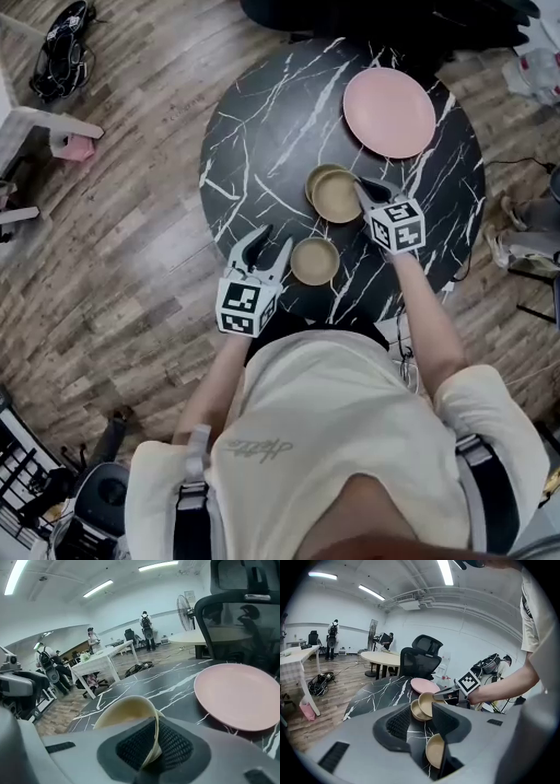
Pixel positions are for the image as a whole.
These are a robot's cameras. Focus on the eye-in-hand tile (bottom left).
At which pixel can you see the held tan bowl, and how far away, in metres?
[120,712], 0.152 metres

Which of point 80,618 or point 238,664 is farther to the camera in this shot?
point 80,618

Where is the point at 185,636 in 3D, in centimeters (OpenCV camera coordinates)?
(49.2, -39.2, 88.5)

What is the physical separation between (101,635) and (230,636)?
5.424 meters

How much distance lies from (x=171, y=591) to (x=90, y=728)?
4802 millimetres

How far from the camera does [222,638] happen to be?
307 mm

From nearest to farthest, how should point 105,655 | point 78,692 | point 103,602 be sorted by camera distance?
point 105,655 → point 78,692 → point 103,602

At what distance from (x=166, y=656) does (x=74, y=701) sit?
277.7 centimetres

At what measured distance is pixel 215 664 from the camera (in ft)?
1.029

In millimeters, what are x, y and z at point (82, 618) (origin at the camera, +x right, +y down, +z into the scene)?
(-2972, -2672, 4001)

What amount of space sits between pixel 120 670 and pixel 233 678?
2793 millimetres

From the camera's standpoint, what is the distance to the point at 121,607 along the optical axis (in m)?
3.865

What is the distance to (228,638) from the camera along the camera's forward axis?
0.934ft

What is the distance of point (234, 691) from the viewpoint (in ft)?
0.535

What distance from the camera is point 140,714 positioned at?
0.142m

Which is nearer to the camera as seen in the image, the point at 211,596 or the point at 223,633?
the point at 211,596

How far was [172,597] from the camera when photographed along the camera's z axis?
10.370 ft

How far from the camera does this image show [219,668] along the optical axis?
23.6cm
